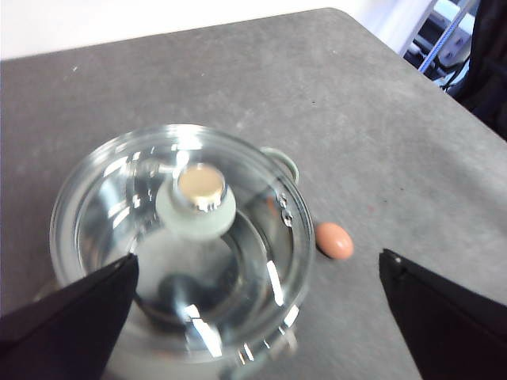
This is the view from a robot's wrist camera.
Prompt: If something were placed exactly halfway between the lid and the brown egg seen at (333, 239), would it appear to the right of the lid?
Response: yes

Prompt: If the gripper closed right now aiming at the lid, on which side of the gripper, from the camera's view, would the lid be left behind, right or left?
Response: left

Prompt: Using a camera frame where z increases straight out from the lens, is the z value of the brown egg seen at (333, 239) smaller than that of the lid?
Response: no

